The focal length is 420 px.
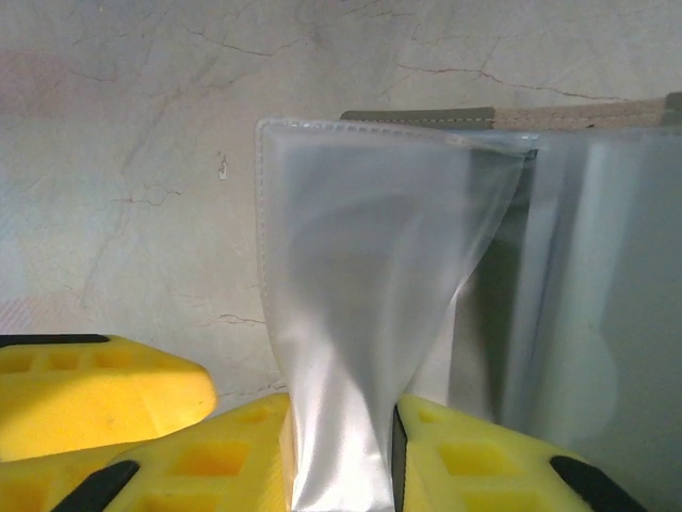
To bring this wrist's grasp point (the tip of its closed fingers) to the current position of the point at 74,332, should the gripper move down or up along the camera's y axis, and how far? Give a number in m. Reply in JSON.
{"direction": "down", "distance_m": 0.026}

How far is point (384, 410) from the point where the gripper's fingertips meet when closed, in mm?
10

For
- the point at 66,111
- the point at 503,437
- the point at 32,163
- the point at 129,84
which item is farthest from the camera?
the point at 32,163

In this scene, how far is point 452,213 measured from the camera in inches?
4.05

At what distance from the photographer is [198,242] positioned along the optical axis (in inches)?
8.35

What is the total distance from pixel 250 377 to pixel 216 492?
5.97 inches

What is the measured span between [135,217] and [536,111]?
21.9 cm

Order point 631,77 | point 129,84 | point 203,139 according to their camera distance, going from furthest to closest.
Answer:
point 129,84, point 203,139, point 631,77

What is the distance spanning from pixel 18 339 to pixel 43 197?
0.847 ft

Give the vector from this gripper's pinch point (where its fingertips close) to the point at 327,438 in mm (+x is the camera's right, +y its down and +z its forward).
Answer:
(-3, 7, 4)

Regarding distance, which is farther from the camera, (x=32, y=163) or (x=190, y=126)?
(x=32, y=163)

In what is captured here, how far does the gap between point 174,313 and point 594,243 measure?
0.696 ft

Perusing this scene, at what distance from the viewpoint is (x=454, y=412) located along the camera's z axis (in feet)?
0.260

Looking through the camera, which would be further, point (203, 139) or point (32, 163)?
point (32, 163)

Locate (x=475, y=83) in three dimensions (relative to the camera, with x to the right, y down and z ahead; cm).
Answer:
(4.0, -4.9, 11.8)

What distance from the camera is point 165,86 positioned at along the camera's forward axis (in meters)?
0.207

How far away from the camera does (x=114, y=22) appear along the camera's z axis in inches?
8.89

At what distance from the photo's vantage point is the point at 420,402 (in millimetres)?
84

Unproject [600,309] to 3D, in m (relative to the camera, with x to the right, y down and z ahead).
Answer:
(0.060, 0.012, 0.095)

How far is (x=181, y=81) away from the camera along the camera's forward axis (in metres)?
0.199

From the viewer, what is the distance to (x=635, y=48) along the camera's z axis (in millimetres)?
96

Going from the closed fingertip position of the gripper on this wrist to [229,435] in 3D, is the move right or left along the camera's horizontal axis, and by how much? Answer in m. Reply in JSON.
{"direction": "left", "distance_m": 0.020}

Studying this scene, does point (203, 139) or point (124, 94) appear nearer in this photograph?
point (203, 139)

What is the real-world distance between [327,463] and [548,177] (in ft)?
0.271

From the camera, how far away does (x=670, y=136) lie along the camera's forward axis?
0.082m

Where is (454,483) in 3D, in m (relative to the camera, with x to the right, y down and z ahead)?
(0.017, 0.032, 0.058)

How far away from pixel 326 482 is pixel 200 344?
0.146 metres
